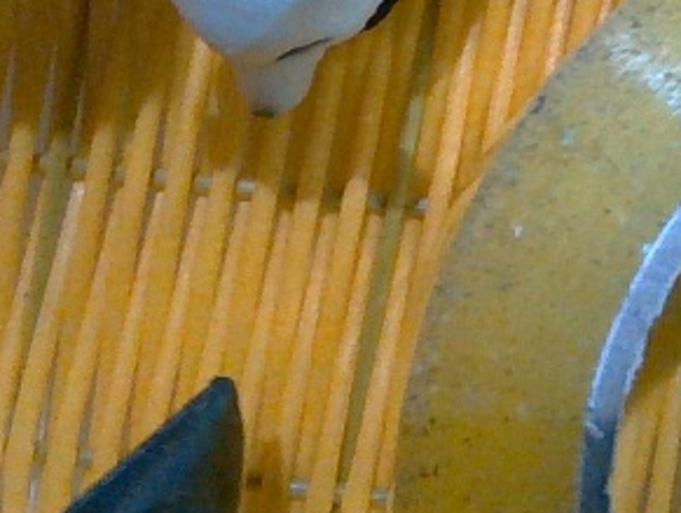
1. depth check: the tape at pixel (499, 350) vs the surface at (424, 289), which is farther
the surface at (424, 289)
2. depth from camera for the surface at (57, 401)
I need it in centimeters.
13.0 centimeters
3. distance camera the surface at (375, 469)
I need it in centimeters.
12.7 centimeters
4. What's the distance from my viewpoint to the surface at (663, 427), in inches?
4.8 inches
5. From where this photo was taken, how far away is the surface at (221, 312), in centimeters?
12.8 centimeters
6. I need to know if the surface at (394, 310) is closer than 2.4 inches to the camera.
nope
